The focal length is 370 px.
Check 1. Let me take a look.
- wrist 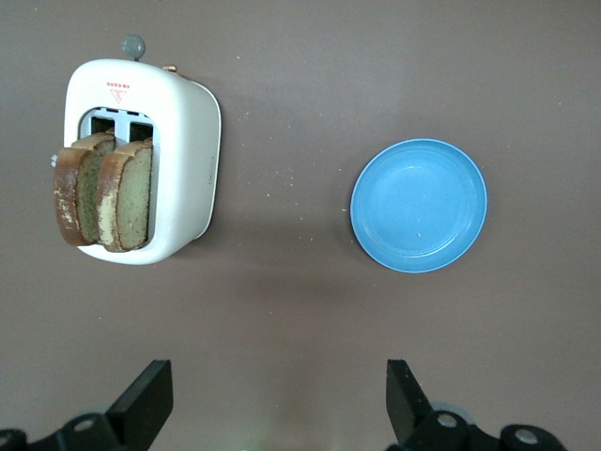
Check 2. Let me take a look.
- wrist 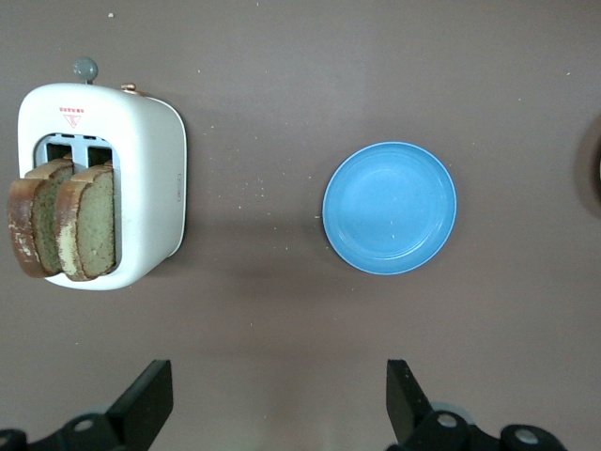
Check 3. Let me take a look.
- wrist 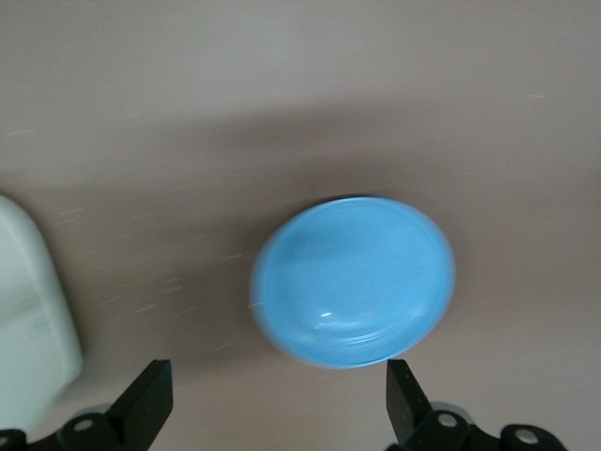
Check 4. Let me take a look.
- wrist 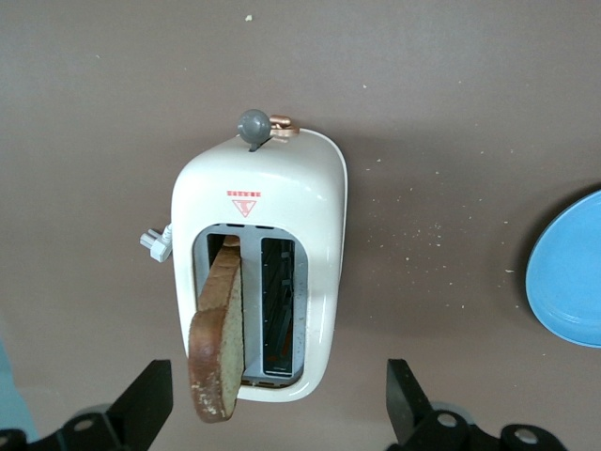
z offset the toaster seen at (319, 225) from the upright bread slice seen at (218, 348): 3.5 cm
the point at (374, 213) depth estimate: 41.4 cm
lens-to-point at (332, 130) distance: 38.7 cm
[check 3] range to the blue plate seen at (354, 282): 38.9 cm
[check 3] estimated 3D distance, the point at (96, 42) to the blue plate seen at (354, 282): 32.1 cm
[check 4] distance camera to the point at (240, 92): 38.4 cm
